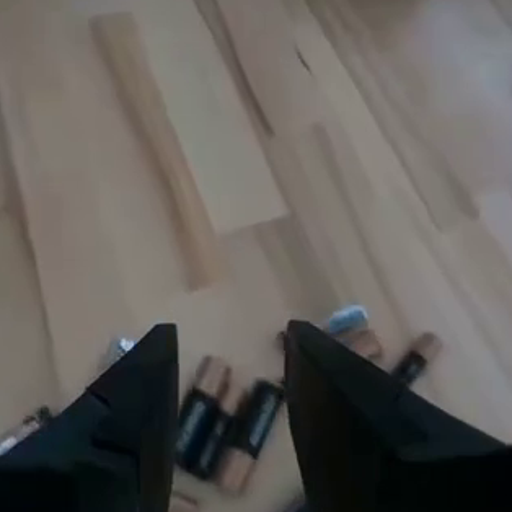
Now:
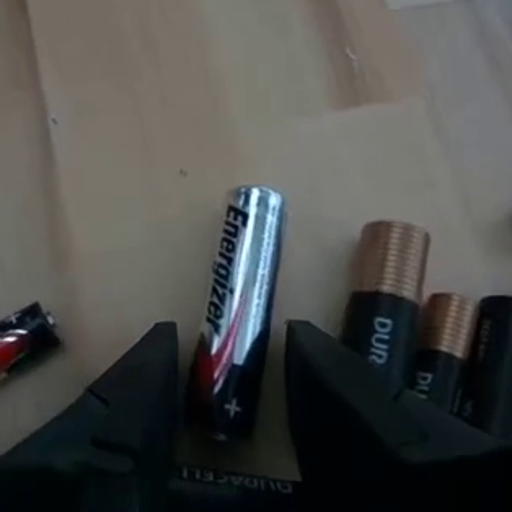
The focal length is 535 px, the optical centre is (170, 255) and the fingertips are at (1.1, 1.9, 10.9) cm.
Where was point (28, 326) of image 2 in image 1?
[42, 418]
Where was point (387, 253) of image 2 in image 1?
[204, 370]
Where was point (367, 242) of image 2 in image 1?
[203, 365]
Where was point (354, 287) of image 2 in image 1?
[194, 386]
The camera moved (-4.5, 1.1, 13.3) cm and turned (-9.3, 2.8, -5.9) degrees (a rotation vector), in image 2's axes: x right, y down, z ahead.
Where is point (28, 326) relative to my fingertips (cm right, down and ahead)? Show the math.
Match in image 1: (42, 418)
Lens distortion: small
Corrected for the turn = (42, 418) rotated by (9.3, -2.8, 5.9) degrees = (7, 314)
Disparity in x = 7 − 28 = -21 px
Pixels from centre = 7 − 170 = -163 px
Depth = (focal length × move right − pixels from centre × move ahead) / disparity = (535 × (-4.5) − (-163) × 13.3) / (-21) = (-2407.5 − (-2167.9)) / (-21) = -239.6 / (-21) = 11.4 cm
Right of the camera = (x − centre x) × depth / focal length = (28 − 170) × 11.4 / 535 = -3.0 cm
Down from the camera = (y − centre y) × depth / focal length = (326 − 255) × 11.4 / 535 = 1.5 cm
From the fingertips = (right, down, depth) − fingertips = (-3.0, 1.5, 11.4) − (1.1, 1.9, 10.9) = (-4.1, -0.4, 0.5) cm
Is that point where the fingertips would close? maybe
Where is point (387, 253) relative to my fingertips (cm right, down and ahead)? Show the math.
Match in image 1: (204, 370)
Lens distortion: small
Corrected for the turn = (204, 370) rotated by (9.3, -2.8, 5.9) degrees = (170, 283)
Disparity in x = 170 − 387 = -217 px
Pixels from centre = 170 − 170 = 0 px
Depth = (focal length × move right − pixels from centre × move ahead) / disparity = (535 × (-4.5) − 0 × 13.3) / (-217) = (-2407.5 − 0) / (-217) = -2407.5 / (-217) = 11.1 cm
Right of the camera = (x − centre x) × depth / focal length = (387 − 170) × 11.1 / 535 = 4.5 cm
Down from the camera = (y − centre y) × depth / focal length = (253 − 255) × 11.1 / 535 = 0.0 cm
From the fingertips = (right, down, depth) − fingertips = (4.5, 0.0, 11.1) − (1.1, 1.9, 10.9) = (3.4, -1.9, 0.2) cm
Is that point where the fingertips would close? maybe
